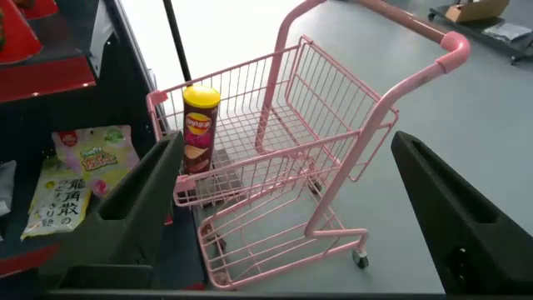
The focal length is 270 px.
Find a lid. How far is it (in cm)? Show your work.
Pixel: (201, 96)
Opposite edges: (183, 97), (220, 97)
Span in pixels = 220 - 183 = 37 px
Real span ~ 6.6 cm
Depth = focal length * real span / span in pixels = 270 * 6.6 / 37 = 48.2 cm
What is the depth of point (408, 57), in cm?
230.4
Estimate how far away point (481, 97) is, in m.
1.91
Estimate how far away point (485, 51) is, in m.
2.26
